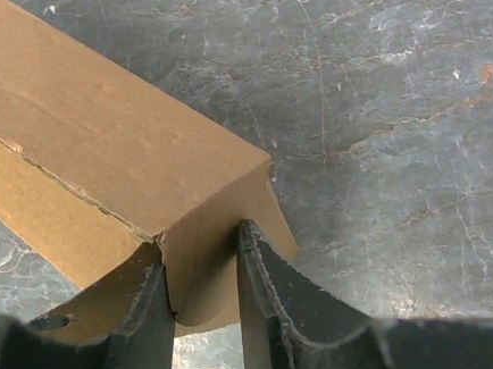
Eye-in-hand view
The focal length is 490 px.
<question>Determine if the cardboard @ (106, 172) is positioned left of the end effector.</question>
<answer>Yes</answer>
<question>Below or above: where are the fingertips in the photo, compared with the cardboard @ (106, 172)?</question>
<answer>Below</answer>
